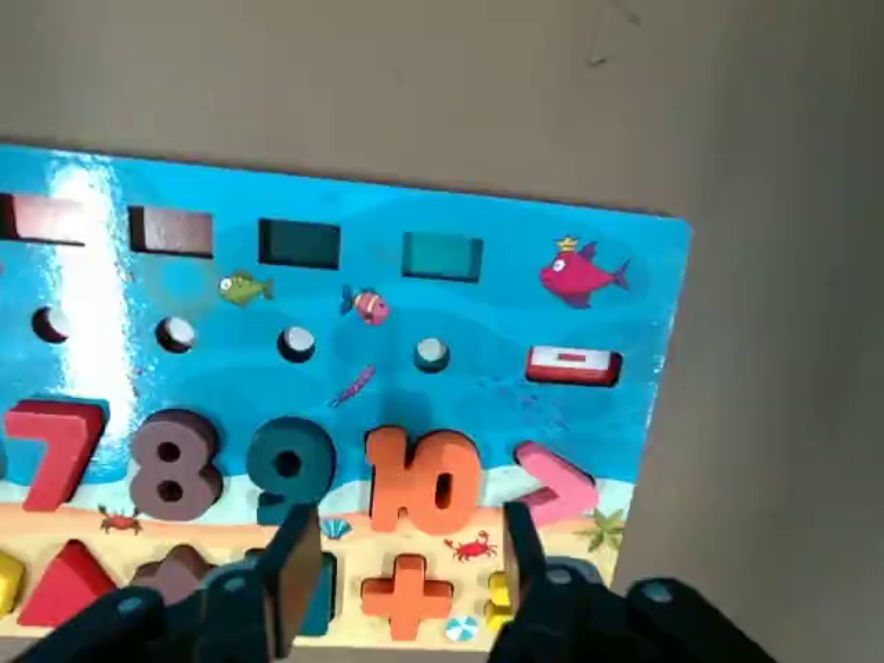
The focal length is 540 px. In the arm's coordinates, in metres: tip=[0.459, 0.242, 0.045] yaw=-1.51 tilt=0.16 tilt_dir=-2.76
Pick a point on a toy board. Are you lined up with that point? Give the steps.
Toy board: pixel (235, 346)
Where the gripper would land: (414, 464)
Gap right in the picture ≈ -0.058 m
Gap up in the picture ≈ 0.044 m
Picture right, in the arm's axes = (cos(yaw), sin(yaw)) = (cos(-1.51), sin(-1.51)) = (0.061, -0.998)
Picture up, in the arm's axes = (-sin(yaw), cos(yaw)) = (0.998, 0.061)
Move = gap right × picture right + gap up × picture up = -0.058 × (0.061, -0.998) + 0.044 × (0.998, 0.061) = (0.040, 0.061) m
Goal = tip + move = (0.459, 0.242) + (0.040, 0.061) = (0.499, 0.303) m
Length of the move = √(0.040² + 0.061²) = 0.073 m
Lined up (within 0.02 m)? 0.073 ≥ 0.02, so no
